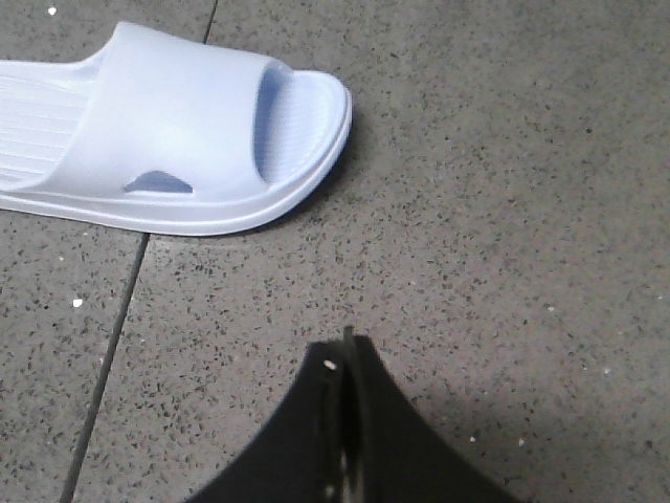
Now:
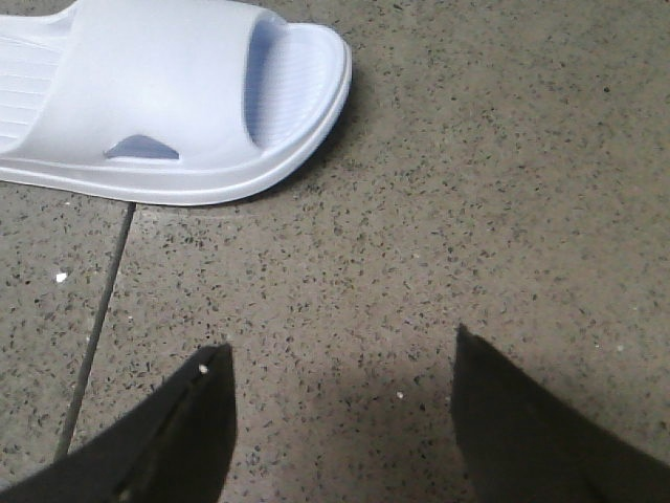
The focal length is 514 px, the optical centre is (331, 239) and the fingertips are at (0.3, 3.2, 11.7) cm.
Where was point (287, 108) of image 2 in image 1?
[292, 146]
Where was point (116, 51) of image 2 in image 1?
[138, 96]
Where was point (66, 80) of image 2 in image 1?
[92, 121]
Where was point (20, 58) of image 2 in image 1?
[47, 100]
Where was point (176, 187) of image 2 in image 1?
[188, 218]
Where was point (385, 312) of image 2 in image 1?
[384, 336]
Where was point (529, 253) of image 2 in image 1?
[519, 280]
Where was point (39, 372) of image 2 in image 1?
[55, 392]
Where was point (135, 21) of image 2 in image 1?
[156, 69]
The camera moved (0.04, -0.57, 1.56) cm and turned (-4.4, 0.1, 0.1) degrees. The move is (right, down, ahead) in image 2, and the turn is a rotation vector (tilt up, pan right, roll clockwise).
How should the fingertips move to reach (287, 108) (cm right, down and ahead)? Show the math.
Match in image 1: (292, 146)
Lens distortion: small
Without the rotation = (292, 146) rotated by (4.4, -0.1, -0.1) degrees = (290, 105)
Shift in x = 290 - 287 = 3 px, too small to triangulate
Depth by eye ~ 24.5 cm
Right of the camera = (x - centre x) * depth / focal length = (287 - 331) * 24.5 / 514 = -2.1 cm
Down from the camera = (y - centre y) * depth / focal length = (108 - 239) * 24.5 / 514 = -6.2 cm
From the fingertips = (right, down, depth) - fingertips = (-2.1, -6.2, 24.5) - (0.3, 3.2, 11.7) = (-2.4, -9.4, 12.8) cm
Between the fingers? no
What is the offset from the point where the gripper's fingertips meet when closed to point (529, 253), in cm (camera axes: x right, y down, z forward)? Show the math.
Match in image 1: (519, 280)
Lens distortion: small
Without the rotation = (519, 280) rotated by (4.4, -0.1, -0.1) degrees = (517, 240)
Shift in y = 240 - 253 = -13 px
Pixels from centre = 240 - 239 = 1 px
Depth = (focal length * move down - pixels from centre * move ahead) / shift = (514 * (-0.57) - 1 * 1.56) / (-13) = (-292.98 - 1.56) / (-13) = -294.54 / (-13) = 22.7 cm
Right of the camera = (x - centre x) * depth / focal length = (529 - 331) * 22.7 / 514 = 8.7 cm
Down from the camera = (y - centre y) * depth / focal length = (253 - 239) * 22.7 / 514 = 0.6 cm
From the fingertips = (right, down, depth) - fingertips = (8.7, 0.6, 22.7) - (0.3, 3.2, 11.7) = (8.4, -2.6, 11.0) cm
Between the fingers? no
